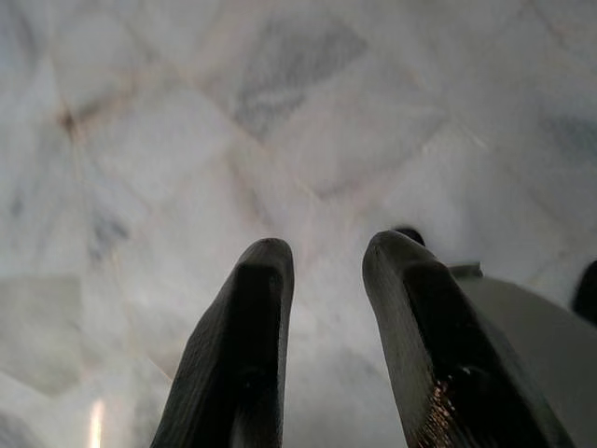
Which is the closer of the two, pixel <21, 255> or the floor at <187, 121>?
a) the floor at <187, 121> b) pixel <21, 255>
a

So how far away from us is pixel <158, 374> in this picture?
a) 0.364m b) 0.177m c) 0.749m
c

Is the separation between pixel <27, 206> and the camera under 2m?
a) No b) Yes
b

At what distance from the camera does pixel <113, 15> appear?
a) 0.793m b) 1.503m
a

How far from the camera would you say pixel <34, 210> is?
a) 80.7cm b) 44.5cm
a

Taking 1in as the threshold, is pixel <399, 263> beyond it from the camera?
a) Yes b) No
a

